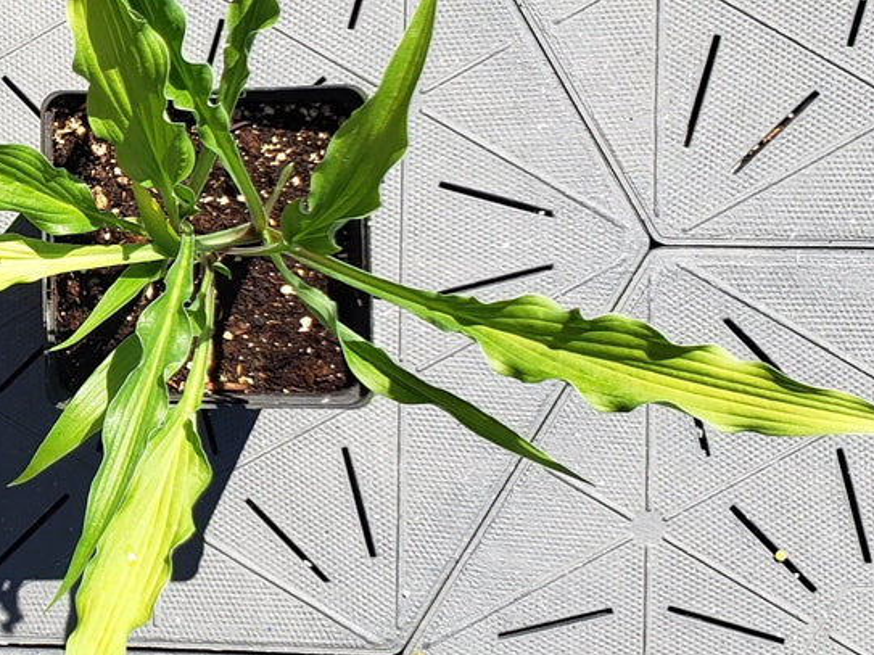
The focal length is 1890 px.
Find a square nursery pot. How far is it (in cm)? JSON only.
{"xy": [253, 288], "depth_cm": 63.3}
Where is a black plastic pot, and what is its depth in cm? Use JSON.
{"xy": [337, 292], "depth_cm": 62.9}
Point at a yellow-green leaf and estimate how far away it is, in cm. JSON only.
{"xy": [136, 549], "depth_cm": 49.8}
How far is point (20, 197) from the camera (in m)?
0.521
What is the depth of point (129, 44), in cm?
48.9
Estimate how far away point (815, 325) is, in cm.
65.4
